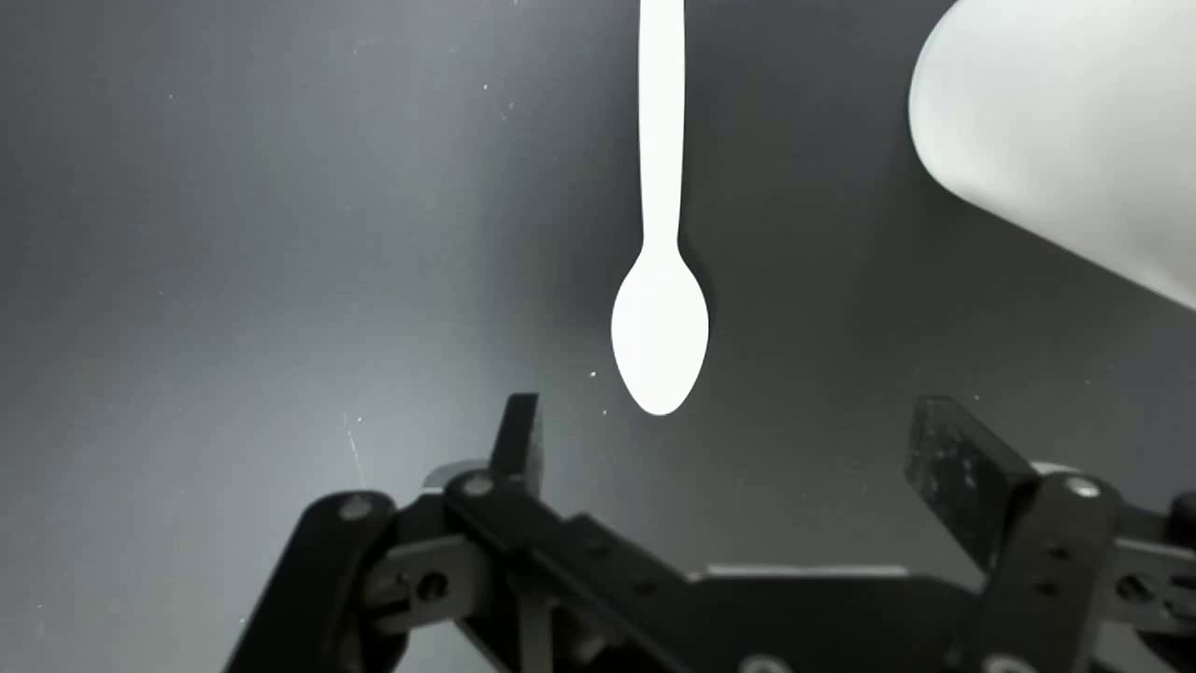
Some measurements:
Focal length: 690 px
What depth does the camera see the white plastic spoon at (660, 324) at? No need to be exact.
About 0.23 m

